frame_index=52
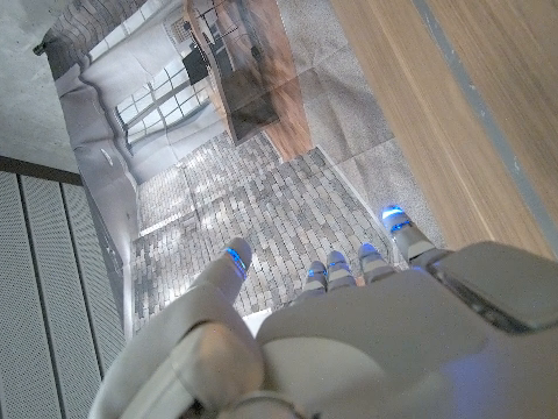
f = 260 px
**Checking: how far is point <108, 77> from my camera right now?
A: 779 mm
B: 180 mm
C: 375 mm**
A

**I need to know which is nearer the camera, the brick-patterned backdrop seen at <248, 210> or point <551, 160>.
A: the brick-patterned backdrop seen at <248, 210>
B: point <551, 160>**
B

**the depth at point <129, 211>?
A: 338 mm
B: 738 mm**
B

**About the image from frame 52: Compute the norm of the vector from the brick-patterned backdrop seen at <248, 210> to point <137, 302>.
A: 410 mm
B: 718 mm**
A

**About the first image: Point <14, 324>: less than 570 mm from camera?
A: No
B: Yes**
A

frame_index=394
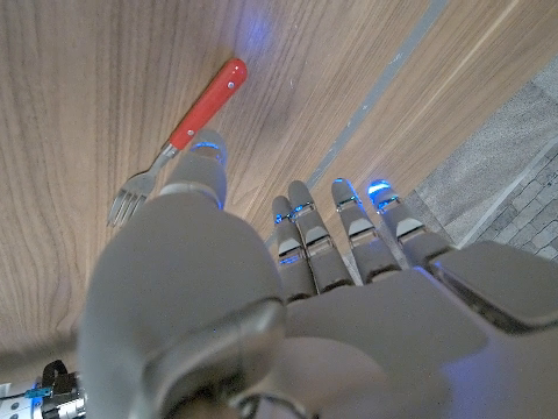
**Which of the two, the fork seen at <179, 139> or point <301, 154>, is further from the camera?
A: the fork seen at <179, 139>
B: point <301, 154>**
B

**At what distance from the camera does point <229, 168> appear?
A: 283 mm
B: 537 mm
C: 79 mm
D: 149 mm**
A

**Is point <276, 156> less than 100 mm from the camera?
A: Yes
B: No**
B

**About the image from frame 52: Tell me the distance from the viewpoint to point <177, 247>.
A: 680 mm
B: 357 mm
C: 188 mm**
A

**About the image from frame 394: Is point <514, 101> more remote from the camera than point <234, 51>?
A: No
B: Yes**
B

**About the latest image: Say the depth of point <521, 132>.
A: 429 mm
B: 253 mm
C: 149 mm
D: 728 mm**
A

